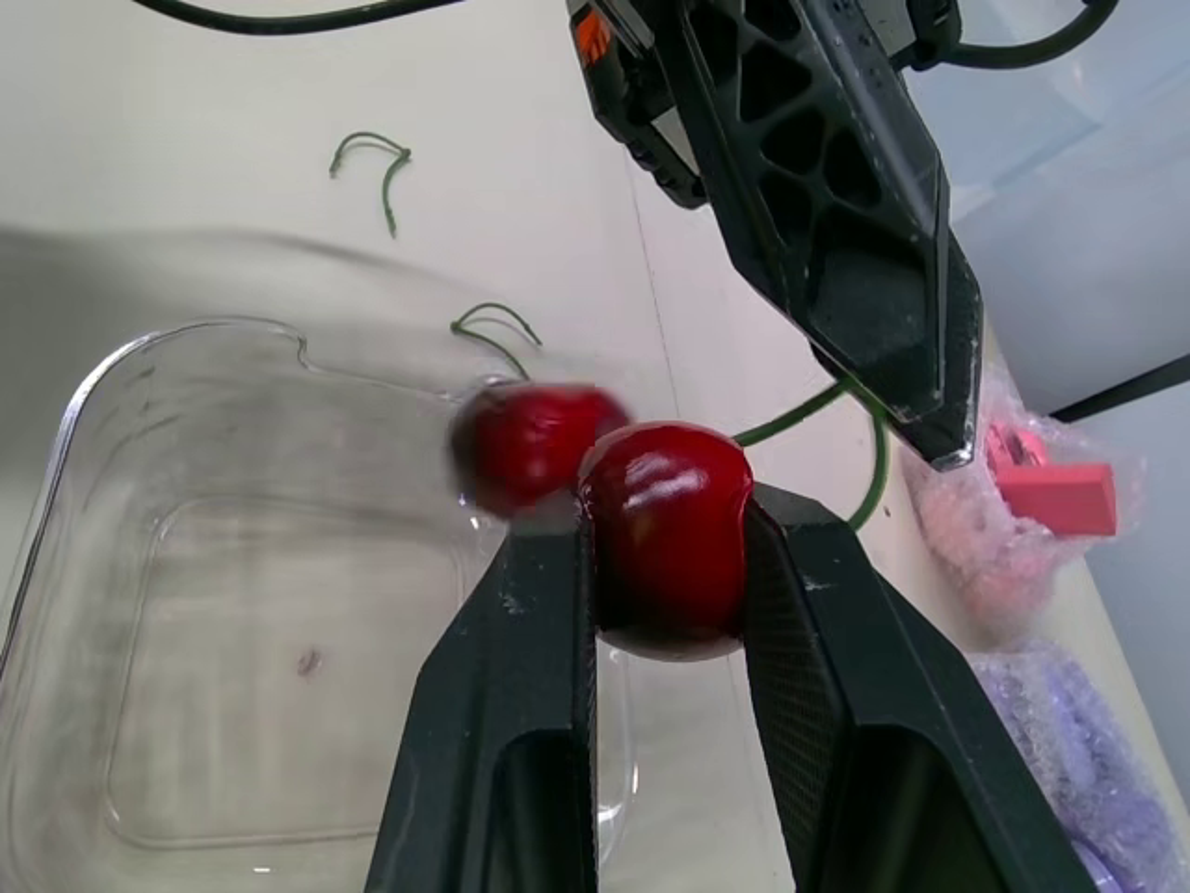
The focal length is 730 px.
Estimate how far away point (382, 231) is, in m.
0.321
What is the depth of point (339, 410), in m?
0.278
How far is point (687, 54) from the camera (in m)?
0.097
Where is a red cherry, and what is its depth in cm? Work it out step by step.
Position in the image: (662, 488)
Endpoints: (652, 655), (670, 423)
Size in pixels = sqrt((670 - 652)^2 + (655 - 423)^2) = 233 px
True size ≈ 3.0 cm
Distance = focal length * true size / size in pixels = 730 * 3.0 / 233 = 9.4 cm
